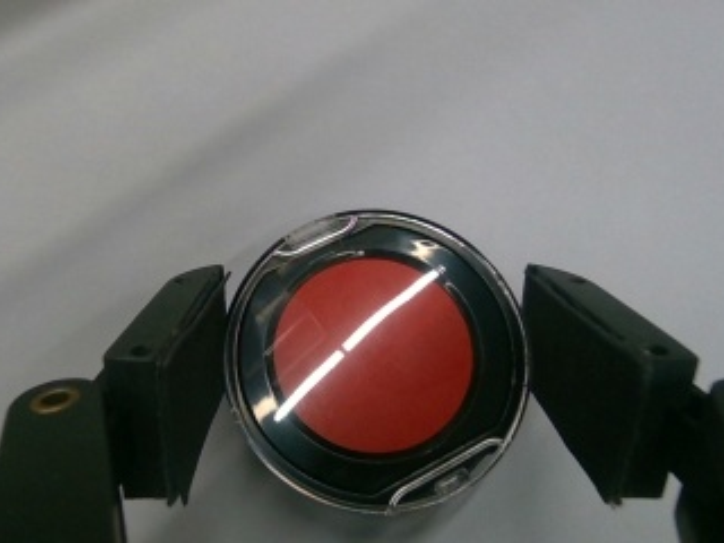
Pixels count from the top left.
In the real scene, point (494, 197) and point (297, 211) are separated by 6cm, point to point.
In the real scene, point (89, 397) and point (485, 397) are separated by 6cm, point to point.
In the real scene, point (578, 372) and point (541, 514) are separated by 5cm, point to point.
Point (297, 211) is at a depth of 13cm.
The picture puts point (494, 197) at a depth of 14cm.
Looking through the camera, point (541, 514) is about 11cm away.
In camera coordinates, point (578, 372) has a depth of 8cm.
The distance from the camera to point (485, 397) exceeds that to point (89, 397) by 2cm.
